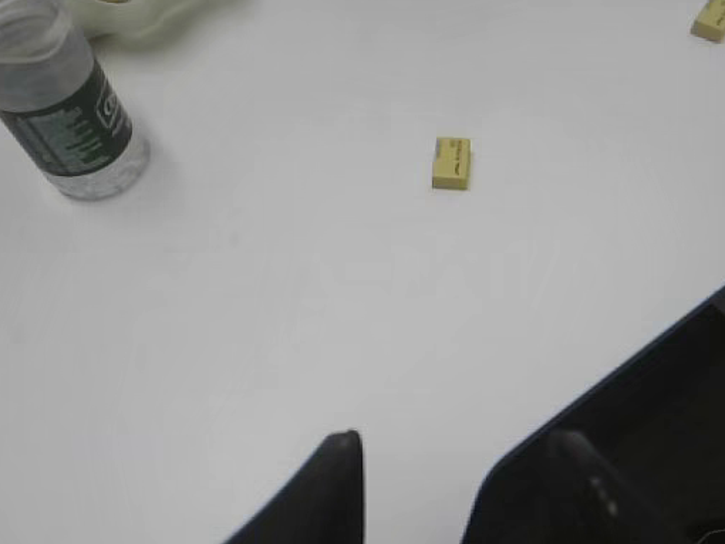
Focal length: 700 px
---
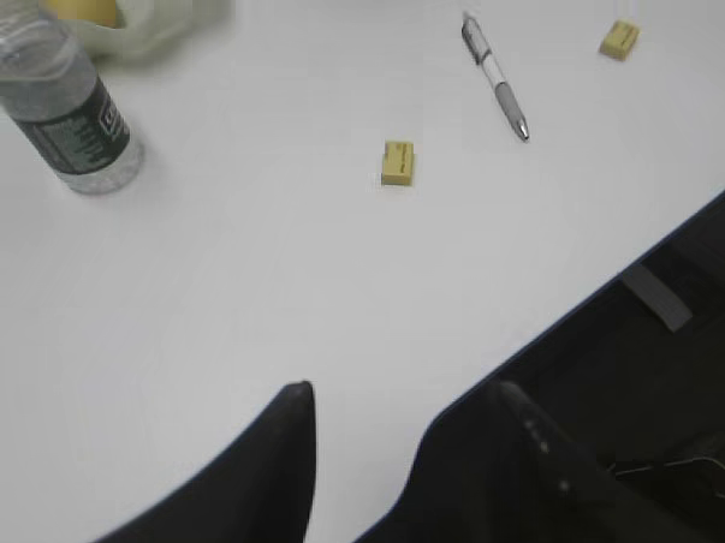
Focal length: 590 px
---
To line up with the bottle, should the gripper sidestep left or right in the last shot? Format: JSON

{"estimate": "left"}

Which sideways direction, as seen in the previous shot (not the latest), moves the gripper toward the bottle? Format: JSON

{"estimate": "left"}

